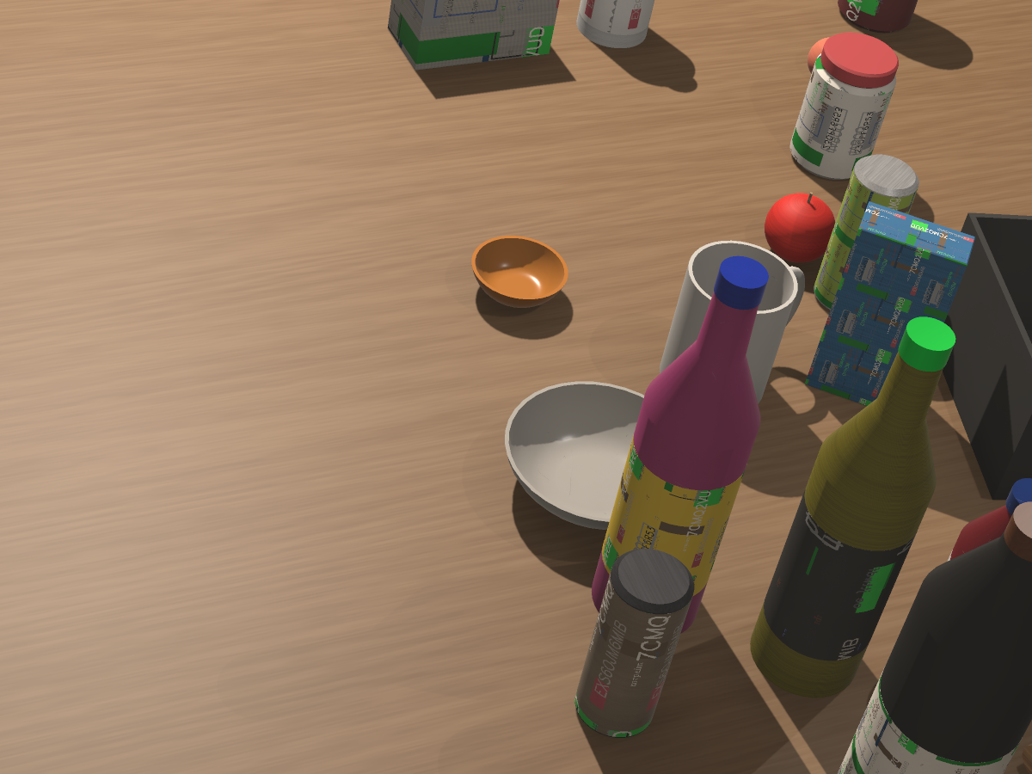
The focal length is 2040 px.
Checking: how far is the bottle near [854, 527] from my camera right now? -> 128 cm
Report the depth value at the box near [885, 297]. -> 154 cm
Depth of the point at [607, 33] from the viewer? -> 192 cm
Compute the depth of the bowl near [519, 271] in camera coordinates. -> 166 cm
What's the z-distance of the point at [965, 655] from the camera? -> 112 cm
What distance is there between the bowl near [519, 271] and the box near [885, 297]? -> 30 cm
How far is it from the point at [657, 202] over to the bottle near [854, 527]? -> 56 cm
